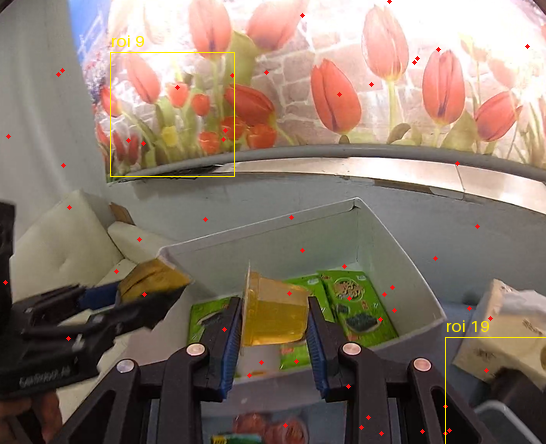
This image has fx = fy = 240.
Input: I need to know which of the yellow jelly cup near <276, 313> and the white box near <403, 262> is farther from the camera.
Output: the white box
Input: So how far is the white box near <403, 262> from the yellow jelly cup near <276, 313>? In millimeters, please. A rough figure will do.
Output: 169 millimeters
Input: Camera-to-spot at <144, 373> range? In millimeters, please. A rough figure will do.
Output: 62 millimeters
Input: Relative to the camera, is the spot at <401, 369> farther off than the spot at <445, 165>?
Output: no
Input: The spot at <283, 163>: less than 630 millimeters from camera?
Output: yes
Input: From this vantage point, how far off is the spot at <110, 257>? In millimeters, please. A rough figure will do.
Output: 1015 millimeters
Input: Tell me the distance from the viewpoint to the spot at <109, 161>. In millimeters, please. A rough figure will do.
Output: 599 millimeters
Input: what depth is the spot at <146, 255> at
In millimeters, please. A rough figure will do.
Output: 817 millimeters
